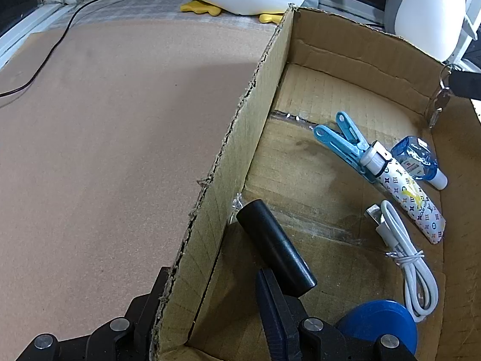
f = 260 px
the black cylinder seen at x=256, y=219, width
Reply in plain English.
I'd say 16 mm.
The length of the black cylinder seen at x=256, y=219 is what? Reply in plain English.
It's about 52 mm long.
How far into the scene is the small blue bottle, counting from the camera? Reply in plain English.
Close to 142 mm.
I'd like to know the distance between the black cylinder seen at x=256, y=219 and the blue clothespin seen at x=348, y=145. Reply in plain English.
I get 85 mm.
